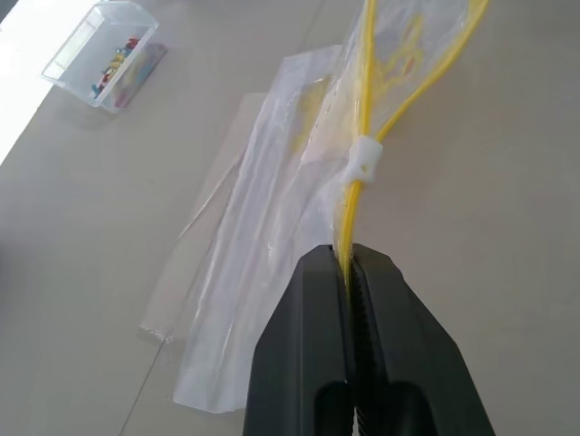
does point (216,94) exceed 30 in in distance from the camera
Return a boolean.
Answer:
False
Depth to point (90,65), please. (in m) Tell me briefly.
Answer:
Point (90,65) is at a depth of 0.424 m.
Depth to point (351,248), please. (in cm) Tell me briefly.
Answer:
From where the picture was taken, point (351,248) is about 8.7 cm away.
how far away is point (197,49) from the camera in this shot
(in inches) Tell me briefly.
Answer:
The z-distance from the camera to point (197,49) is 14.5 in.
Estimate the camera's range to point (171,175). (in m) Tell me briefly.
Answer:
Point (171,175) is at a depth of 0.295 m.
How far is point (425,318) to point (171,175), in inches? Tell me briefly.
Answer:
The vector from point (425,318) to point (171,175) has a length of 10.1 in.
